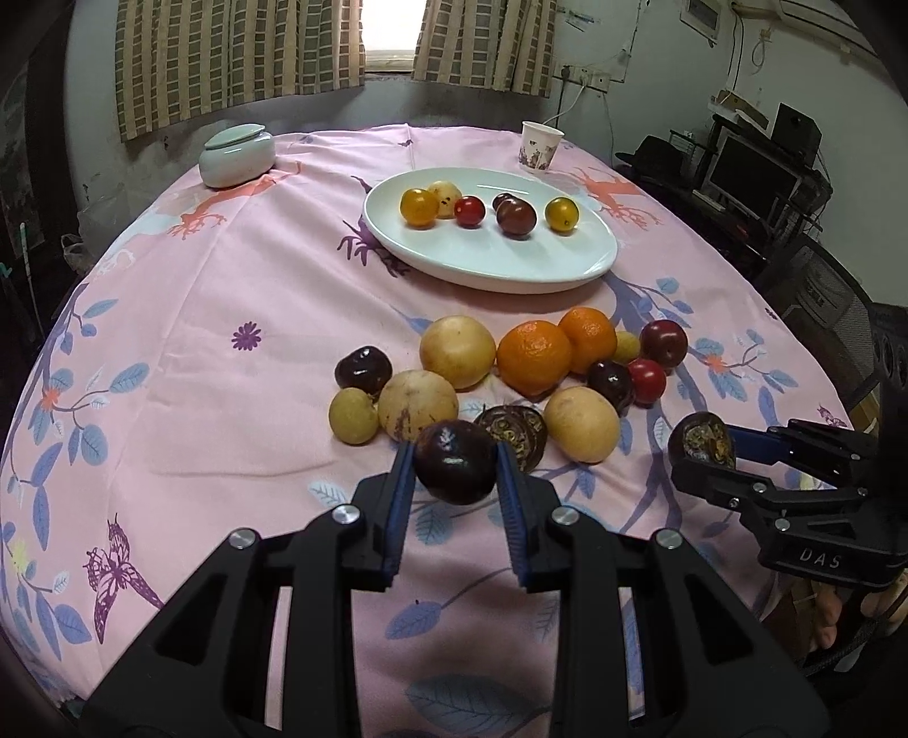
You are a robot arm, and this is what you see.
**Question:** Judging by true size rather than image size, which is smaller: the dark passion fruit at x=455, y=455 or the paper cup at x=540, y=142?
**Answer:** The dark passion fruit.

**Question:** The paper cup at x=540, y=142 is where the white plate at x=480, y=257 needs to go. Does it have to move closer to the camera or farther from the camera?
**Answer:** Farther.

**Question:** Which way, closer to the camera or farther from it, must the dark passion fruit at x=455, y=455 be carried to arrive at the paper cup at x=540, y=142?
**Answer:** Farther.

